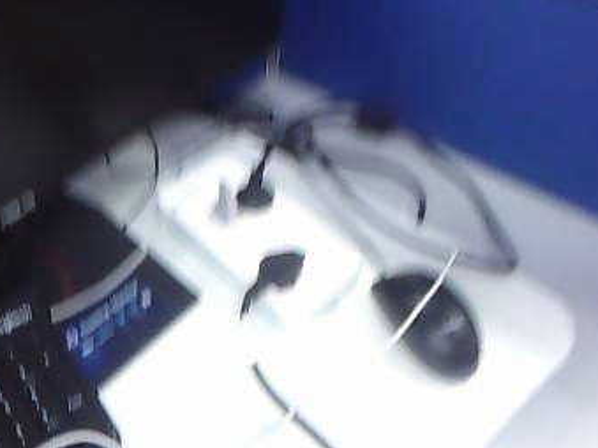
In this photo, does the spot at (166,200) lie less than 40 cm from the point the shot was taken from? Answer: No.
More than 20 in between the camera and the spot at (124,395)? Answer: Yes.
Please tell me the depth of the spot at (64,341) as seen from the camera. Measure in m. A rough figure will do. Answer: Around 0.59 m.
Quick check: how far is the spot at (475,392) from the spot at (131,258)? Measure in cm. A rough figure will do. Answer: Around 30 cm.
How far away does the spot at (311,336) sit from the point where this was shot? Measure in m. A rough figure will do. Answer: Around 0.67 m.
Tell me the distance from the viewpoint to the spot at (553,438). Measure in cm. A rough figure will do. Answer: Around 66 cm.
